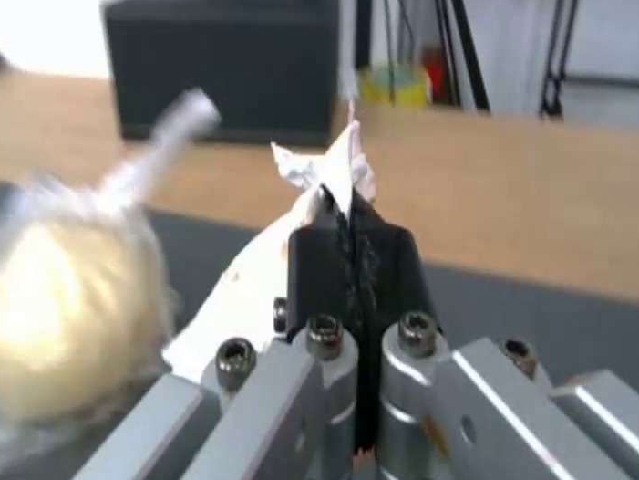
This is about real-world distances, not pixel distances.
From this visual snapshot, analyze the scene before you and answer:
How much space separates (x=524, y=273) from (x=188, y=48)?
28.6 cm

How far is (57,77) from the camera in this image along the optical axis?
566 millimetres

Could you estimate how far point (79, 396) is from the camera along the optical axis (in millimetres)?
162

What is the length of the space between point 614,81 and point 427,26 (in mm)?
1055

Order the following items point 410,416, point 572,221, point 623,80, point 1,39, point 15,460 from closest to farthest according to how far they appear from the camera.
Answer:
point 410,416
point 15,460
point 572,221
point 1,39
point 623,80

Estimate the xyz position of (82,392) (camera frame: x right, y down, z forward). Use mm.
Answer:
(-89, 43, 163)

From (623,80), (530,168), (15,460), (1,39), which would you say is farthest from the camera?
(623,80)

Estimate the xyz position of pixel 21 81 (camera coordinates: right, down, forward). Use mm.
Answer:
(-385, -153, 548)

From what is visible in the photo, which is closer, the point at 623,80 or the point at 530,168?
the point at 530,168

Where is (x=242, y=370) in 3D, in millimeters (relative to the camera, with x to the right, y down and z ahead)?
(-15, 19, 88)

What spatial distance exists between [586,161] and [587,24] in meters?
2.456

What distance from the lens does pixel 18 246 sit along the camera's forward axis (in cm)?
16.7

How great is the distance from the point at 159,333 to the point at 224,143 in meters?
0.225

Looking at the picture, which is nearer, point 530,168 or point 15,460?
point 15,460

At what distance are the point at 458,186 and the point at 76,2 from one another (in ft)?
1.683

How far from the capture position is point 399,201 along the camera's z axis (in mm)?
323

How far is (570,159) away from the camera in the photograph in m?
0.381

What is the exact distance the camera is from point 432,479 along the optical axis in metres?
0.097

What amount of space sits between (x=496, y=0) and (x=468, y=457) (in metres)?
2.616

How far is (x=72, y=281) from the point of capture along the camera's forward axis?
0.168 m

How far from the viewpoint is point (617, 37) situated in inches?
92.98

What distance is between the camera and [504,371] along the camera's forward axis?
7.8 cm
